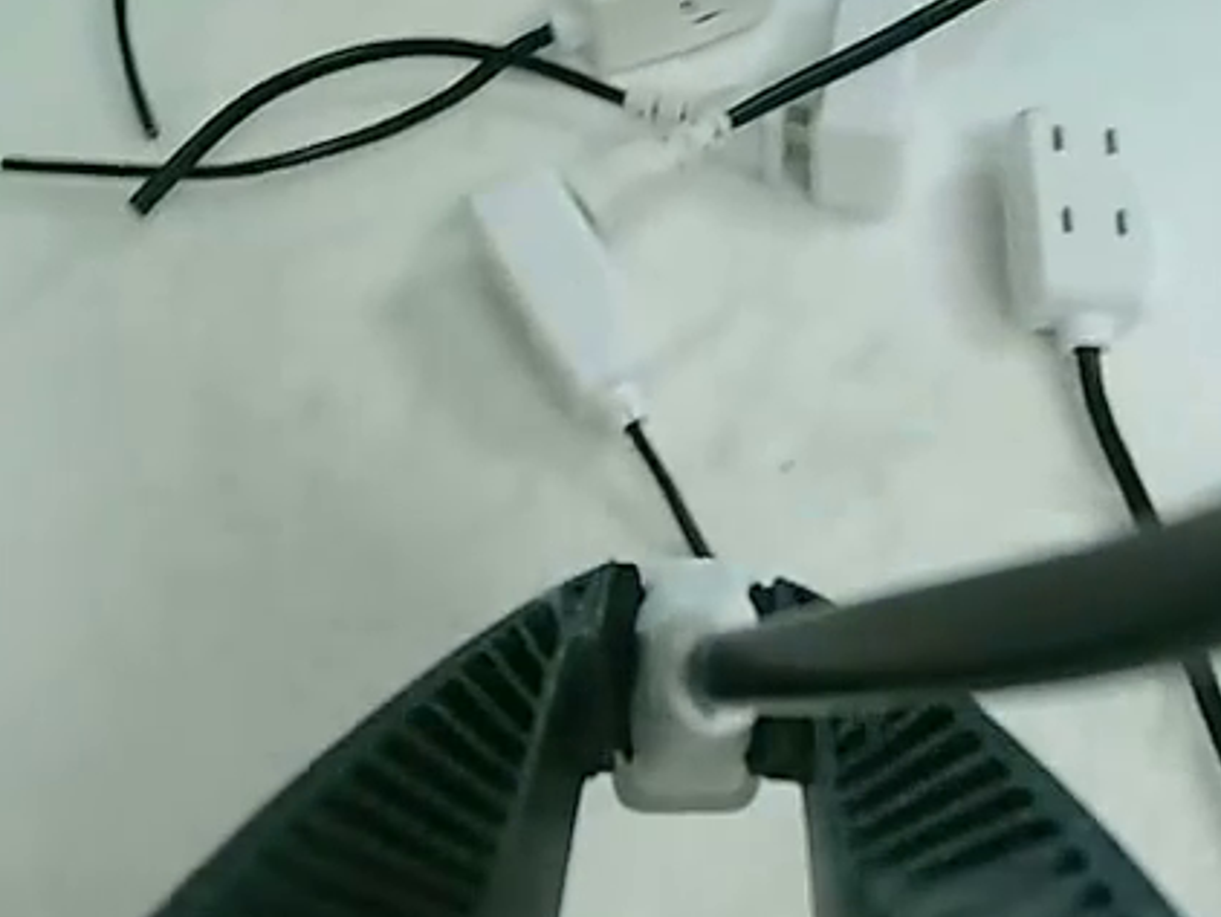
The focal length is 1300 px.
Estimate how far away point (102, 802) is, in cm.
22.8
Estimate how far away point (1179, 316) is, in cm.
29.4
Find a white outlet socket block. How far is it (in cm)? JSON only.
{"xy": [1077, 218], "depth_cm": 27.8}
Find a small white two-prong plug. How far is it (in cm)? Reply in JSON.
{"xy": [678, 707], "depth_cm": 11.8}
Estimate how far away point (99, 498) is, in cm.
25.6
